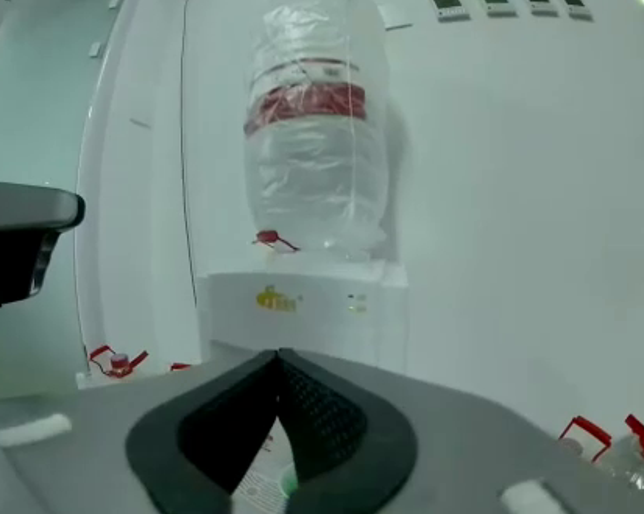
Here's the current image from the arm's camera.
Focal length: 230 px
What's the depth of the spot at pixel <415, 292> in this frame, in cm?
about 51.2 centimetres
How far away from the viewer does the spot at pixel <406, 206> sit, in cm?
about 50.4 centimetres
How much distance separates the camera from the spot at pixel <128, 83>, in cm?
about 61.6 centimetres
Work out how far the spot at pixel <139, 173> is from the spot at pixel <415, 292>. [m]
about 1.030 metres
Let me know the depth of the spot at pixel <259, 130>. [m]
about 0.325 metres
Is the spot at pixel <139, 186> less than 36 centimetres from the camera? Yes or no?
no
